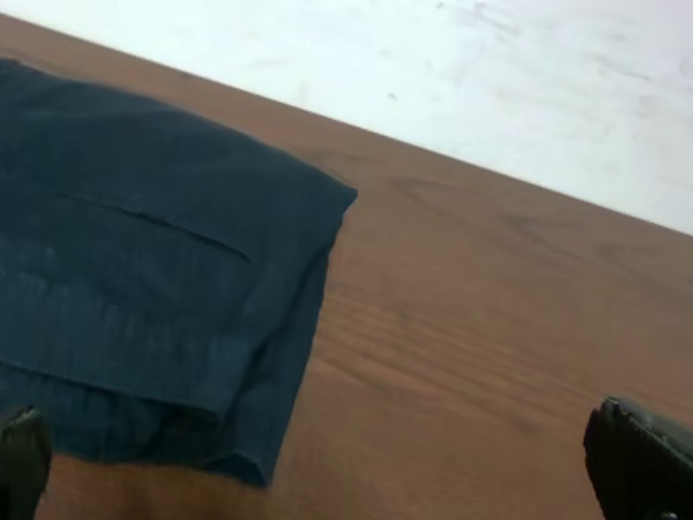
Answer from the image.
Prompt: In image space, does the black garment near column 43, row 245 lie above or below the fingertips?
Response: above

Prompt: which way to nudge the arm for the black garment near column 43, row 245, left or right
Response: left

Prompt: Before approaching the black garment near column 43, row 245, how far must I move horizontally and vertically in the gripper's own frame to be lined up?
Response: left 131 mm and down 55 mm

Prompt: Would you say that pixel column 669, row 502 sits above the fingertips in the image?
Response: no

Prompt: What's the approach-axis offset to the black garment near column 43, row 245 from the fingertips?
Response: around 169 mm

